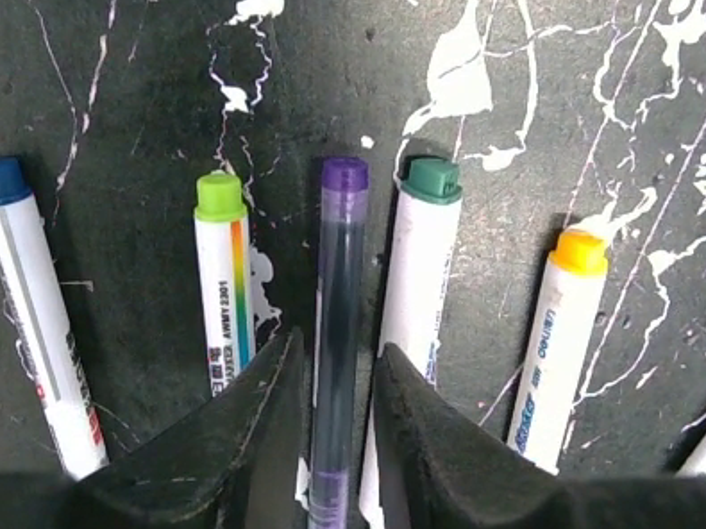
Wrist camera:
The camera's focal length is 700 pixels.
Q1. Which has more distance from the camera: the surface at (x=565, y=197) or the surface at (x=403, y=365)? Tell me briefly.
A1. The surface at (x=565, y=197), by depth.

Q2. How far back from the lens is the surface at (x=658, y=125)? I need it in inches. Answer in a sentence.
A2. Its depth is about 5.9in.

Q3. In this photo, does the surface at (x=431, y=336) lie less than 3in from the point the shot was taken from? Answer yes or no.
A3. no

